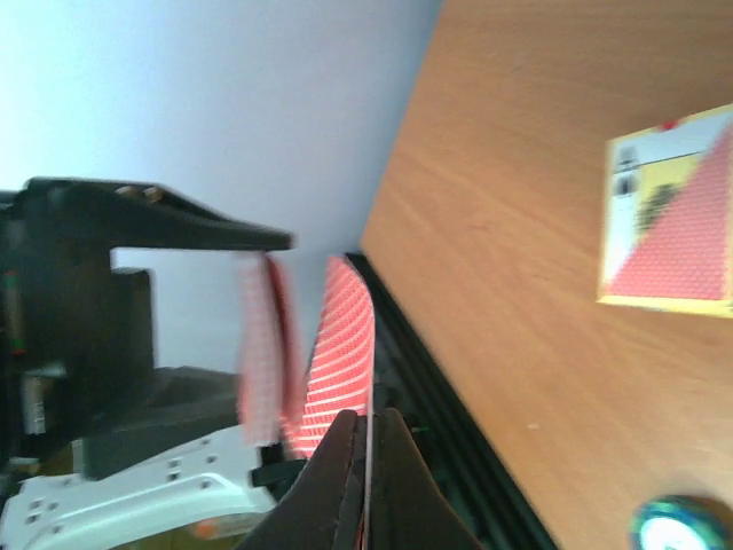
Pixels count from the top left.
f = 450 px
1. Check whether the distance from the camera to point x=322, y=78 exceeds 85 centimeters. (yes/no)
No
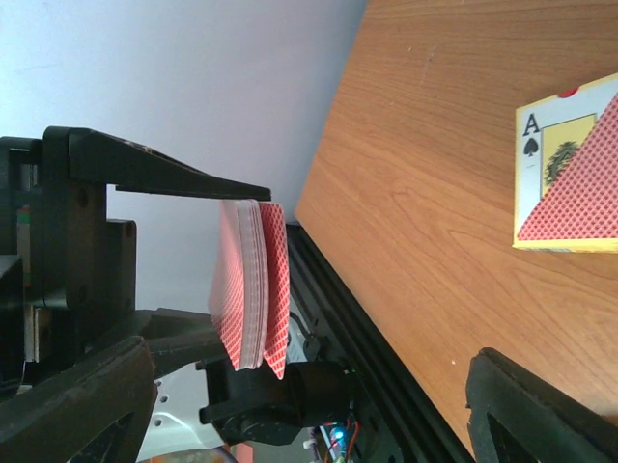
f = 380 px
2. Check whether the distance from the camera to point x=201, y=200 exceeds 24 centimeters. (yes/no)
Yes
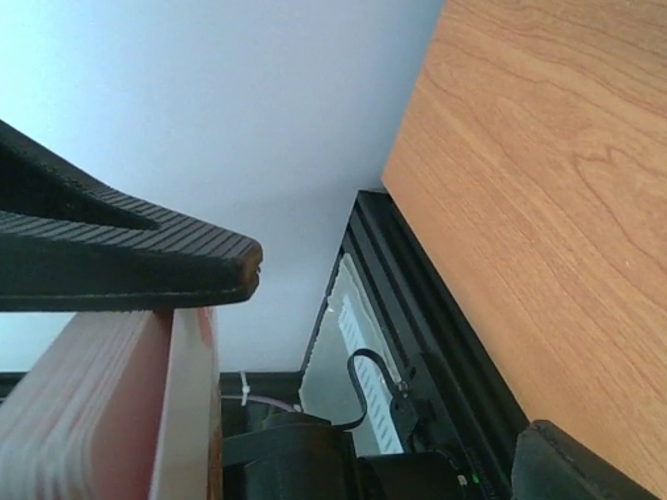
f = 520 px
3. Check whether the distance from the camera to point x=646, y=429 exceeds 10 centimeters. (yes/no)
Yes
